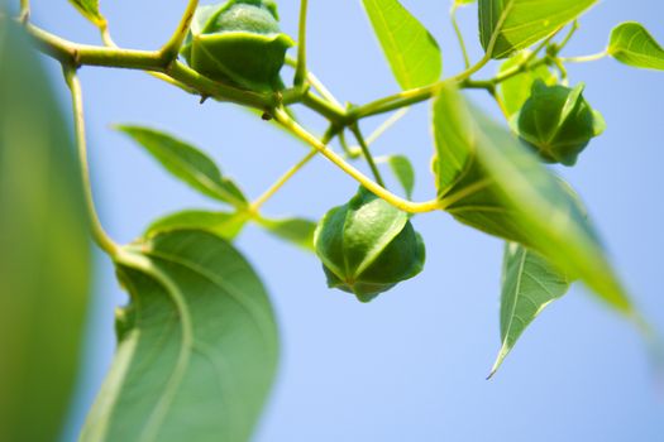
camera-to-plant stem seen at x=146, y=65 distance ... 29 centimeters
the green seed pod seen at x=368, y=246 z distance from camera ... 30 centimeters
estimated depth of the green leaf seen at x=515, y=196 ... 20 centimeters
